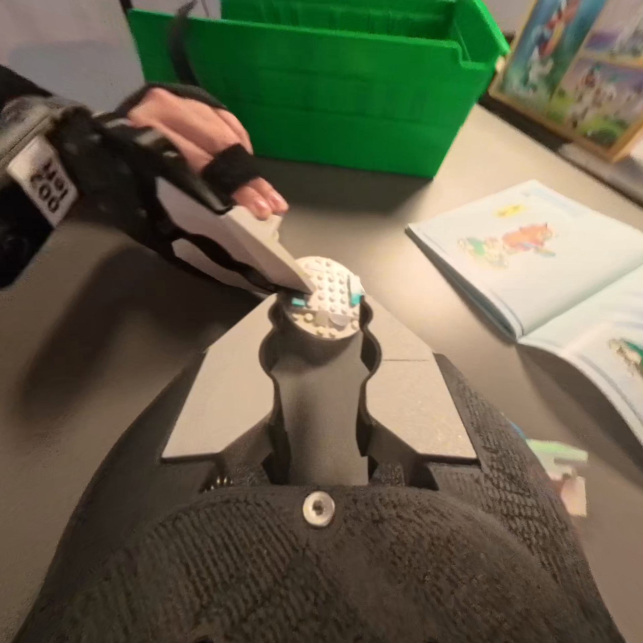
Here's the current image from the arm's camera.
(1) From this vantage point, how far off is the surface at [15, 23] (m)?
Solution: About 1.621 m
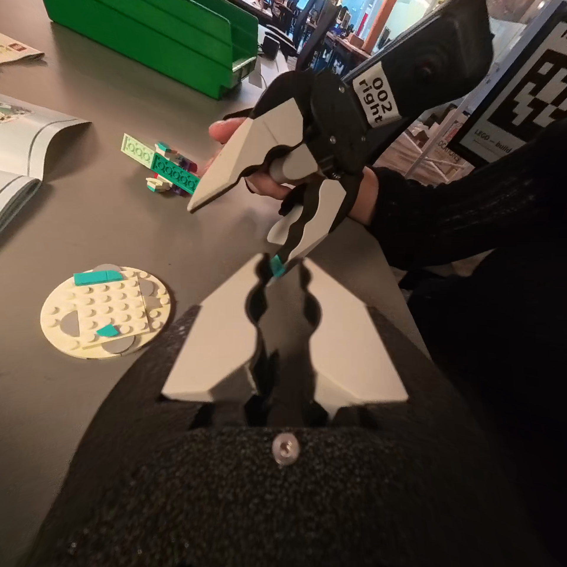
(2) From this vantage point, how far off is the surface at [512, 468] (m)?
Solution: About 0.206 m
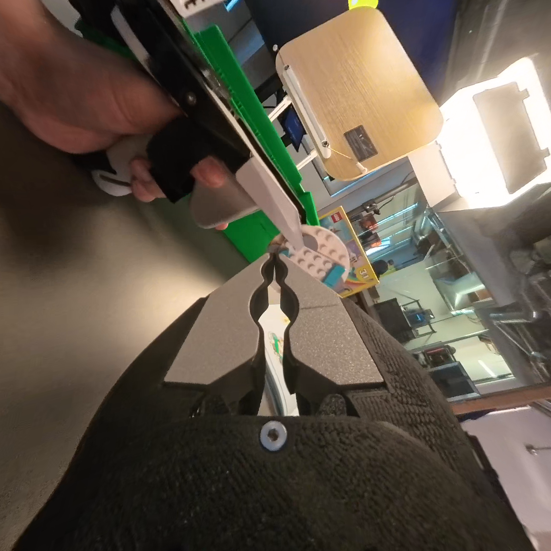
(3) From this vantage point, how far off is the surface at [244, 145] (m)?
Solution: About 0.119 m
